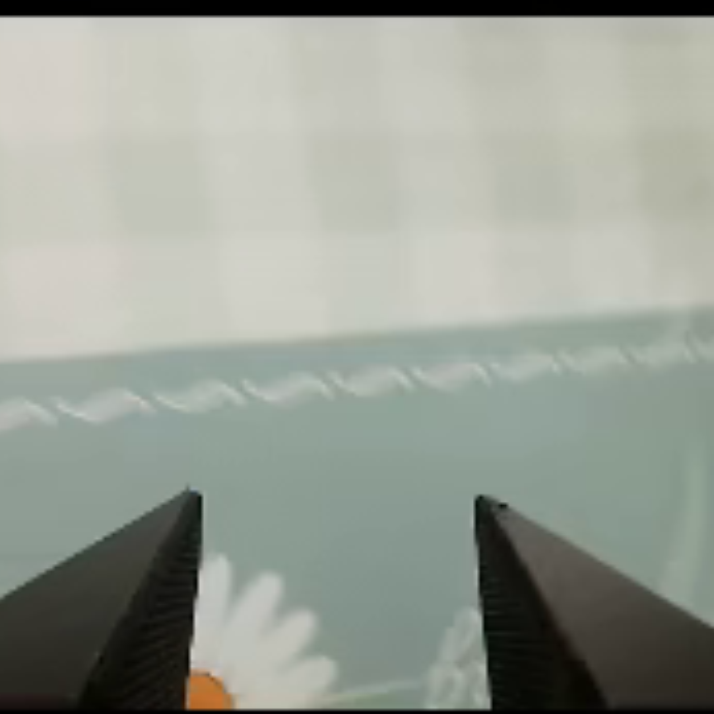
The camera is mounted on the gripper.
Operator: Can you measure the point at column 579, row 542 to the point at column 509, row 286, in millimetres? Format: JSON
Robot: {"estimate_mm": 110}
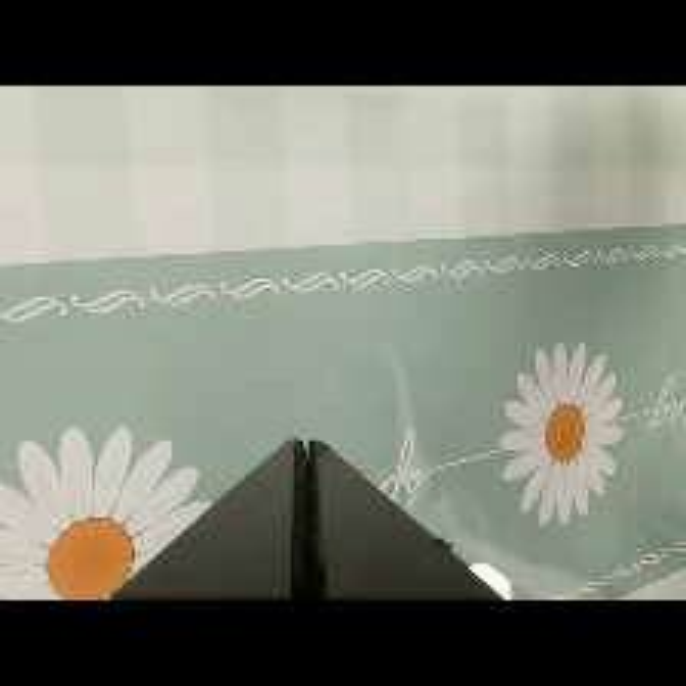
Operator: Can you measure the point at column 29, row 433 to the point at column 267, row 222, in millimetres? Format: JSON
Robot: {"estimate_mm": 148}
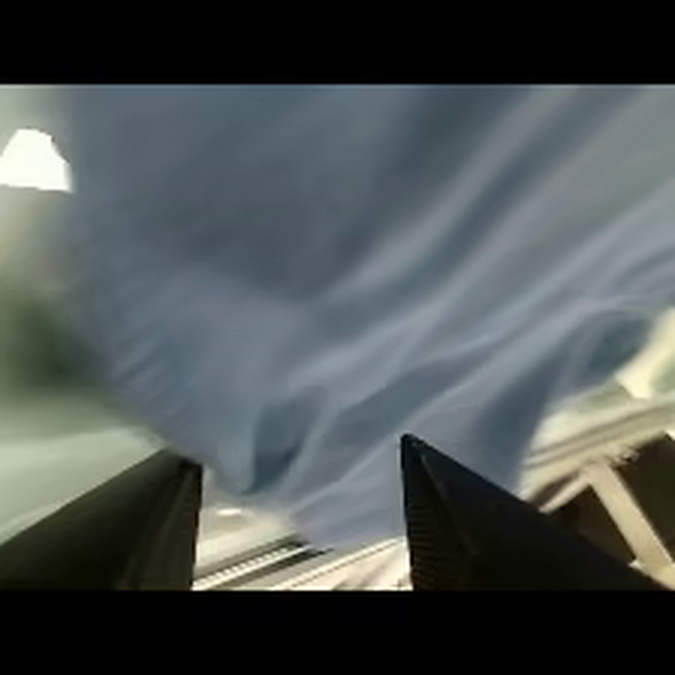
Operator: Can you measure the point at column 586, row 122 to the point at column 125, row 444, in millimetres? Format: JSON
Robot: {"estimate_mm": 134}
